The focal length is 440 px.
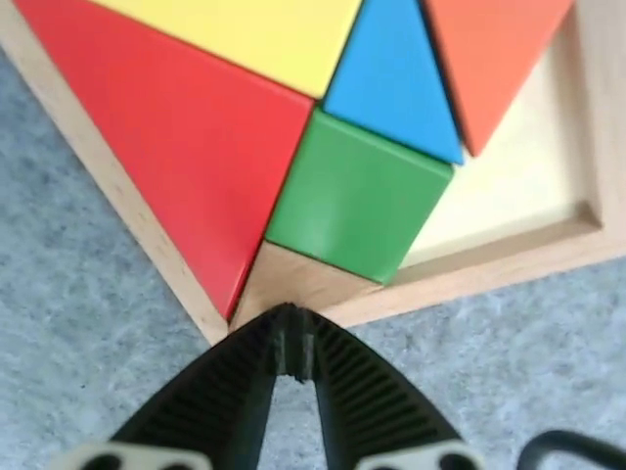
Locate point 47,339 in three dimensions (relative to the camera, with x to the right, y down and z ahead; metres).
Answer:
(-0.093, 0.035, 0.148)

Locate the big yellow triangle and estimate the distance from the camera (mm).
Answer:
(244, 29), 88 mm

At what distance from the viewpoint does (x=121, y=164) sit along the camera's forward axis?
10.6 cm

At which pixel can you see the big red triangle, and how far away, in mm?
(186, 147), 102 mm

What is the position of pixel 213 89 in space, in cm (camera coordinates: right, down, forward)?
(-2.4, -3.1, 9.5)

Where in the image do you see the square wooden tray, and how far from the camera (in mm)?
(489, 266), 115 mm

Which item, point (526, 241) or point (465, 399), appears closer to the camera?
point (526, 241)

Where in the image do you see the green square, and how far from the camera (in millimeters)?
(357, 197), 105 millimeters

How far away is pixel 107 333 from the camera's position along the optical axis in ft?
0.48

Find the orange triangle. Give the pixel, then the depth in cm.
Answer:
(489,59), 8.7 cm

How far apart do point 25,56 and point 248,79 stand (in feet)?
0.16

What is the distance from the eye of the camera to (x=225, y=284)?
12.1 centimetres

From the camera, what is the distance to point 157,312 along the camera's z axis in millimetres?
139

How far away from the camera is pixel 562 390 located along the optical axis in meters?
0.14

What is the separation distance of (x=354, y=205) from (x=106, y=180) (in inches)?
2.41

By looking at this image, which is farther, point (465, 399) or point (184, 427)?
point (465, 399)

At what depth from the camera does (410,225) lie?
0.353 ft

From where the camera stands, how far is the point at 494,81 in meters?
0.09

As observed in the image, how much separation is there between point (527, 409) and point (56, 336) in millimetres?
159

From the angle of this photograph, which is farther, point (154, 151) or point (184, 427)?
point (154, 151)

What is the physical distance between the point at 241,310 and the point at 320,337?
28 millimetres

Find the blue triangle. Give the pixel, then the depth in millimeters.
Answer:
[392, 87], 92 millimeters

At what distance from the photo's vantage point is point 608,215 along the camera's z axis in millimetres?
105
